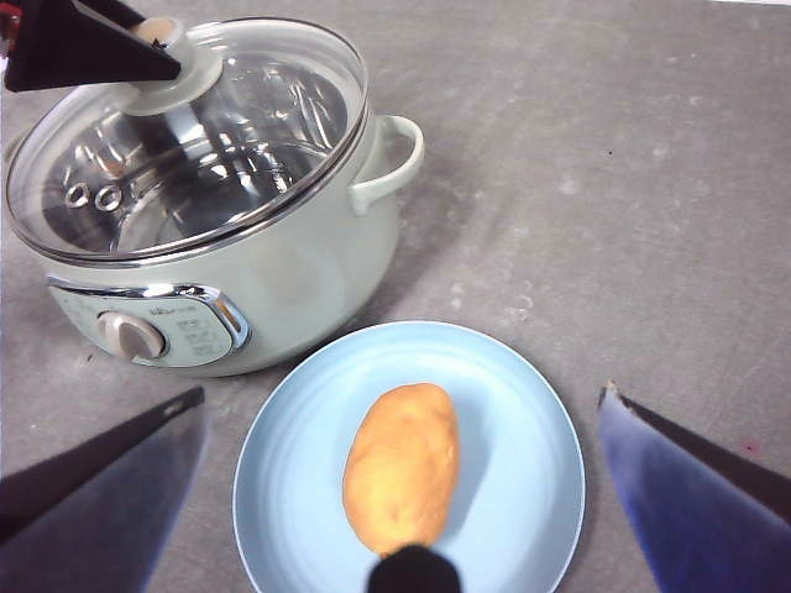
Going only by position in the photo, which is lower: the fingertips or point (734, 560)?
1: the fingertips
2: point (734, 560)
2
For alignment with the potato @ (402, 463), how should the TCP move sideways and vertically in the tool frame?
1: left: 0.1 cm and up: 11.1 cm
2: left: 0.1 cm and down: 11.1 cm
2
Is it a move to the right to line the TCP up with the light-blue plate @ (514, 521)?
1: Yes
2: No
1
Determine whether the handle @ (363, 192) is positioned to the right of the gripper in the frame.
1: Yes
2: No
2
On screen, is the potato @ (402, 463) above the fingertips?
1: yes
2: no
2
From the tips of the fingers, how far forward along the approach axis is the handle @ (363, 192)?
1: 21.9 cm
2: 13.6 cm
1
